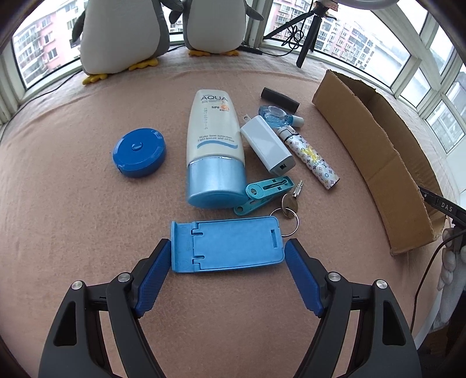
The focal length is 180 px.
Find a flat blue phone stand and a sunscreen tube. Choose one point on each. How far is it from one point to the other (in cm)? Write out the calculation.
Flat blue phone stand: pixel (229, 245), depth ~ 11.5 cm
Sunscreen tube: pixel (212, 145), depth ~ 12.7 cm
Difference in the image plane ~ 7.0 cm
Depth difference = 12.7 - 11.5 = 1.2 cm
Total distance = sqrt(difference in the image plane**2 + depth difference**2) = sqrt(7.0**2 + 1.2**2) = 7.1 cm
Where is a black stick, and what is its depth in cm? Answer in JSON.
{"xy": [279, 97], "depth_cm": 20.0}
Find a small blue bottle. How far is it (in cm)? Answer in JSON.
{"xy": [277, 115], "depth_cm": 17.6}
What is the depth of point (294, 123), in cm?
18.6
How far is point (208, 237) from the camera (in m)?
0.12
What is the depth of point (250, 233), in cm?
12.0
